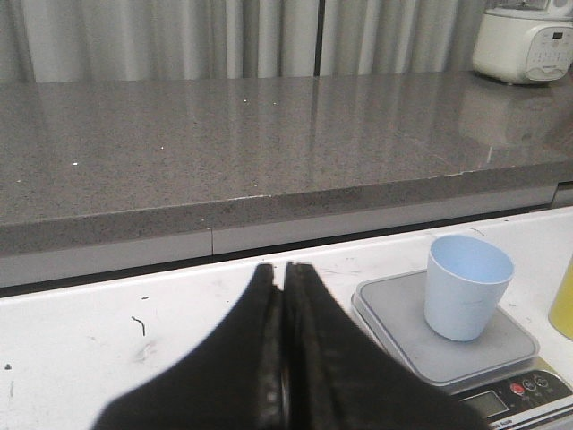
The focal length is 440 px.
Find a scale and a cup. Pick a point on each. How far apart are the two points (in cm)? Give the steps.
Scale: at (496, 374), depth ≈ 41.2 cm
Cup: at (462, 311), depth ≈ 40.8 cm
Gap in the image plane ≈ 6.7 cm
Depth gap = 41.2 - 40.8 = 0.4 cm
Total distance = √(gap in the image plane² + depth gap²) = √(6.7² + 0.4²) = 6.7 cm
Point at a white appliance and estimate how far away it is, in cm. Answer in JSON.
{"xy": [524, 44], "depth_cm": 110.2}
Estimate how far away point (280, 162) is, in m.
0.666
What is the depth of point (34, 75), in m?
1.029
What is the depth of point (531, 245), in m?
0.665
